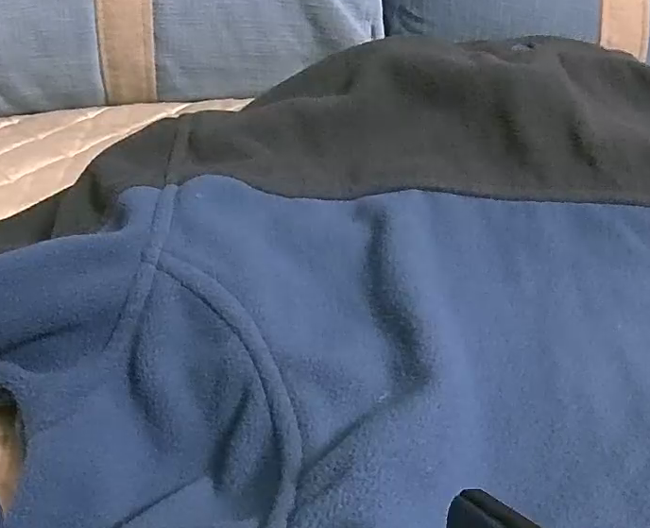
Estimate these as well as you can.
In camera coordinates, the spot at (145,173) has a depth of 34.5 centimetres.
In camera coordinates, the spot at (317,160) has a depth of 35.6 centimetres.
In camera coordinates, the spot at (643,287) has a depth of 30.0 centimetres.
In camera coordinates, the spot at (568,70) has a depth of 40.5 centimetres.
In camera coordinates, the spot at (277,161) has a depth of 35.3 centimetres.
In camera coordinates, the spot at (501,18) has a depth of 51.0 centimetres.
